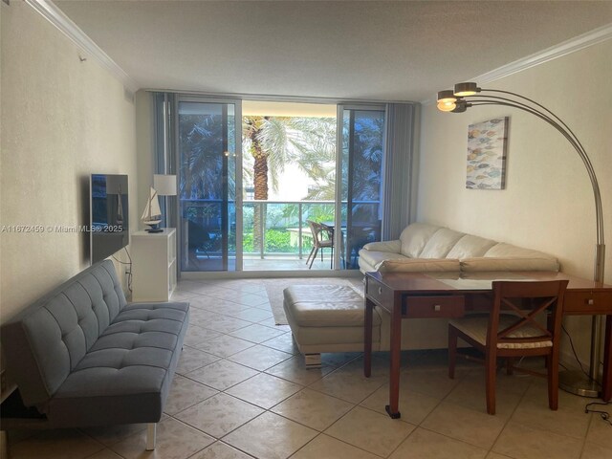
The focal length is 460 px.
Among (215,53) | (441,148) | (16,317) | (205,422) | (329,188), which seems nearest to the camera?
(16,317)

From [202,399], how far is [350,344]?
1089mm

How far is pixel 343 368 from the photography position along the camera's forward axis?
10.9ft

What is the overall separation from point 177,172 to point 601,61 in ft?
15.3

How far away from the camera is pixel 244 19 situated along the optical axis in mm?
3178

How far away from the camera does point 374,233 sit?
6.57 m

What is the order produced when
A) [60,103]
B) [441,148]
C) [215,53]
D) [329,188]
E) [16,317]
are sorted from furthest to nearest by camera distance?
[329,188]
[441,148]
[215,53]
[60,103]
[16,317]

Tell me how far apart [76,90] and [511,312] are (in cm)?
358

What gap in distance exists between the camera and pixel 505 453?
2.31 m

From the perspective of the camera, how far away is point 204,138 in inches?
238

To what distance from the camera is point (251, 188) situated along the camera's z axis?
375 inches

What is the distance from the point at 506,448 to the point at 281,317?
8.19ft

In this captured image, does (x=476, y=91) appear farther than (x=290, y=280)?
No

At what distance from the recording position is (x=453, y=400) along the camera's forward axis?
9.44ft

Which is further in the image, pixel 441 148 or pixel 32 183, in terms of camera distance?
pixel 441 148

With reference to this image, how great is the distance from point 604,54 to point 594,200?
103 cm

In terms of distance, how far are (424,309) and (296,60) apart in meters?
2.64

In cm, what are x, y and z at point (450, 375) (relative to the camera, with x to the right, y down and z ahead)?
(101, 102, 319)

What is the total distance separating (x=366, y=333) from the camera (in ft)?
10.5

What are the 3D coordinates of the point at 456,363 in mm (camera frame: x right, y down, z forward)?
(1127, 1005, 3424)

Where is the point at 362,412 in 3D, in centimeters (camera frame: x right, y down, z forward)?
(34, 108, 271)

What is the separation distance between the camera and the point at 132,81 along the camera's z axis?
17.1 ft

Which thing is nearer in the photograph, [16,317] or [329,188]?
[16,317]
